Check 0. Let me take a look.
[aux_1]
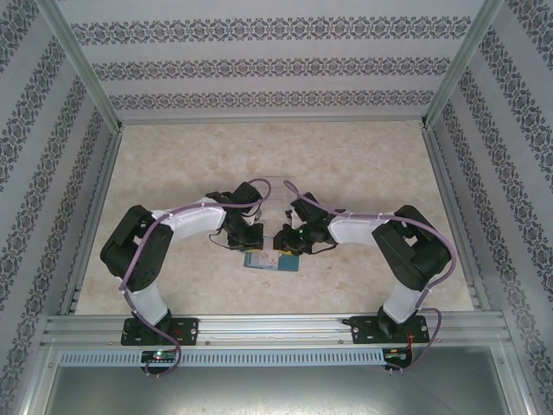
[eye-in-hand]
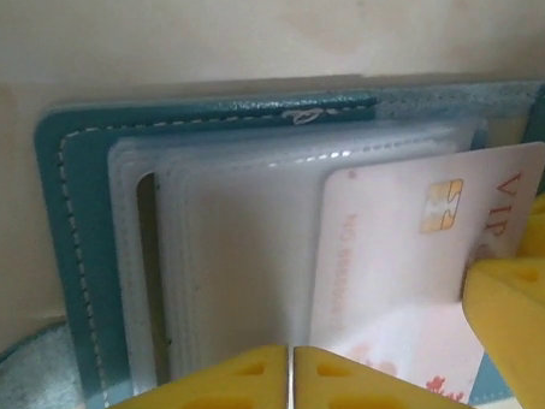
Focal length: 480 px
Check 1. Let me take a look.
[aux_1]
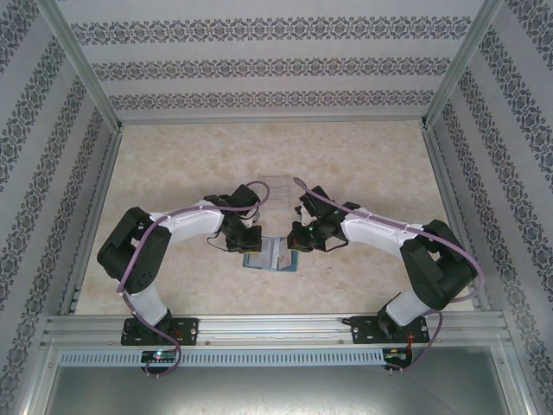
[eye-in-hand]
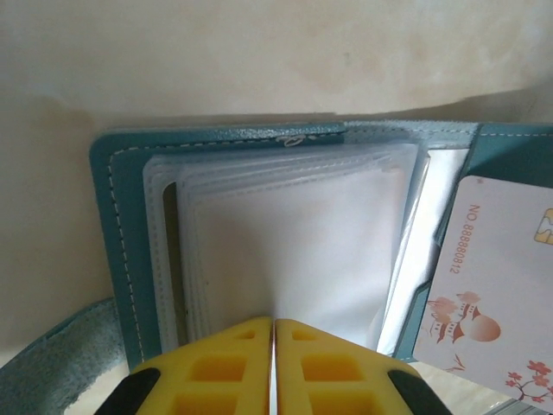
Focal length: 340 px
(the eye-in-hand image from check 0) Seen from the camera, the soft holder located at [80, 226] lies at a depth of 0.080 meters.
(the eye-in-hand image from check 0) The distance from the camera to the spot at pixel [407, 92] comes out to 0.091 meters.
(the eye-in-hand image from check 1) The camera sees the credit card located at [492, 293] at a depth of 0.109 meters.
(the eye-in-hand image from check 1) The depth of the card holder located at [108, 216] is 0.071 meters.
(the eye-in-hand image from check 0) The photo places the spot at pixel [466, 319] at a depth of 0.113 meters.
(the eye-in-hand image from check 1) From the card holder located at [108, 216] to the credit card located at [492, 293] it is 0.116 meters.
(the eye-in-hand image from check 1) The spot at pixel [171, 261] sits 0.077 meters from the camera.
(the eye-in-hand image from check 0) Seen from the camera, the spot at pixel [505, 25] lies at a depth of 0.094 meters.
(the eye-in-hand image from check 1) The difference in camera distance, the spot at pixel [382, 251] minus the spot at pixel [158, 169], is 0.031 meters.
